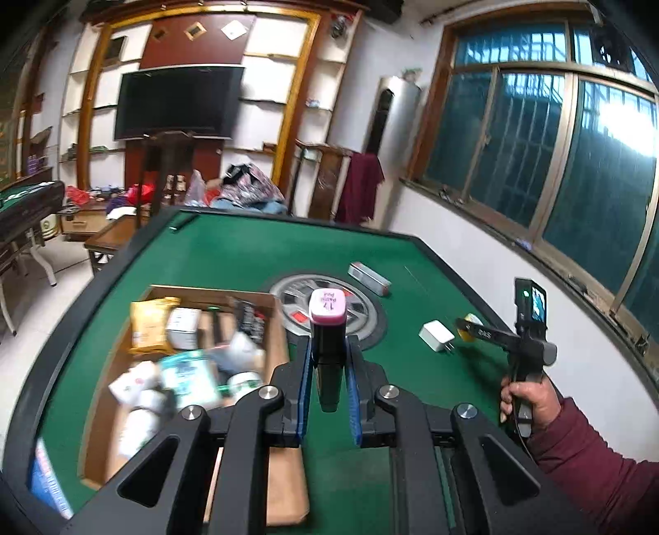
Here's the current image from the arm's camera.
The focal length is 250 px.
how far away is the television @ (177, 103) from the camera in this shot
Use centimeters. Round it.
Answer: 147
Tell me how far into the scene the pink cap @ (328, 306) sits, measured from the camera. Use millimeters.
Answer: 93
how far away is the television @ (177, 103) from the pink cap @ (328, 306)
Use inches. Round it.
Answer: 94
